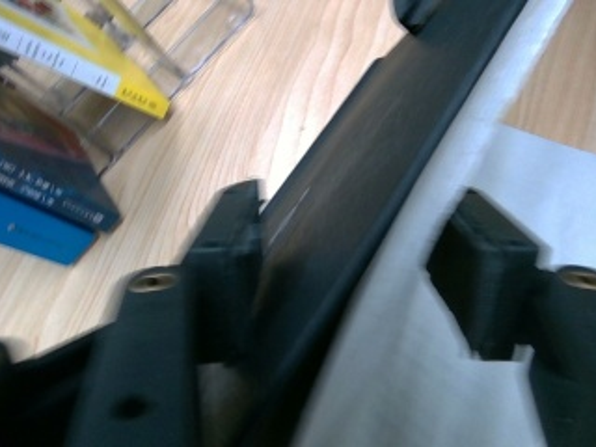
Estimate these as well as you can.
**Question:** Given pixel (125,62) and pixel (53,343), return the one farther from the camera.
A. pixel (125,62)
B. pixel (53,343)
**Answer:** A.

**Question:** How far apart are pixel (92,231) and pixel (36,207) in real space, point to point?
A. 4.0 centimeters
B. 2.0 centimeters
**Answer:** A.

**Question:** Please determine how far apart pixel (580,73) and pixel (557,205) are.
A. 4.9 centimeters
B. 7.7 centimeters
**Answer:** B.

**Question:** camera to pixel (580,73) distance pls
A. 20.0 centimeters
B. 10.7 centimeters
**Answer:** A.

**Question:** Say the depth of pixel (557,205).
A. 17.9 centimeters
B. 10.8 centimeters
C. 29.7 centimeters
**Answer:** A.

**Question:** Compare the depth of pixel (92,231) and pixel (554,60); which is closer to the camera?
A. pixel (92,231)
B. pixel (554,60)
**Answer:** B.

